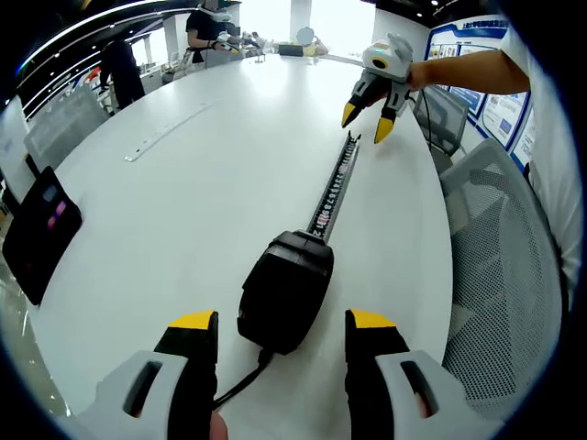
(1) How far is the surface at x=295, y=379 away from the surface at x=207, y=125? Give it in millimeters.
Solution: 464
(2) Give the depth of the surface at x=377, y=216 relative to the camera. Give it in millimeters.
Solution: 238
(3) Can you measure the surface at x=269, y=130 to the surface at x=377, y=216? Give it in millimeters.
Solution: 256
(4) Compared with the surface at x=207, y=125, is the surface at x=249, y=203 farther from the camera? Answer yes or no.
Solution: no
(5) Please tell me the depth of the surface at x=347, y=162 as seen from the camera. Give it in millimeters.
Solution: 280
